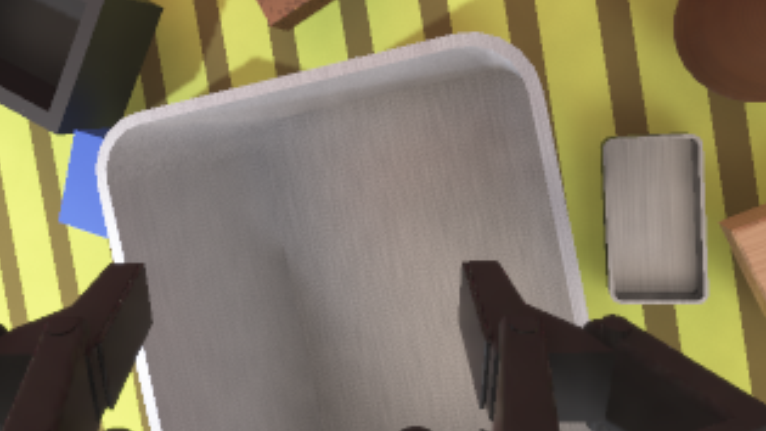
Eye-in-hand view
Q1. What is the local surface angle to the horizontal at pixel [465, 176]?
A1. 0 deg

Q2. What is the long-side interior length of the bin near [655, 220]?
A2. 6.8 cm

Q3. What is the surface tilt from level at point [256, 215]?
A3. 90 deg

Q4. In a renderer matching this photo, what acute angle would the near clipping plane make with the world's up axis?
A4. 74 deg

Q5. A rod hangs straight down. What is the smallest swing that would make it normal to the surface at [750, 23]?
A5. 24 deg

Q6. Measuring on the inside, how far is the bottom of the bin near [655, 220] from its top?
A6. 1.3 cm

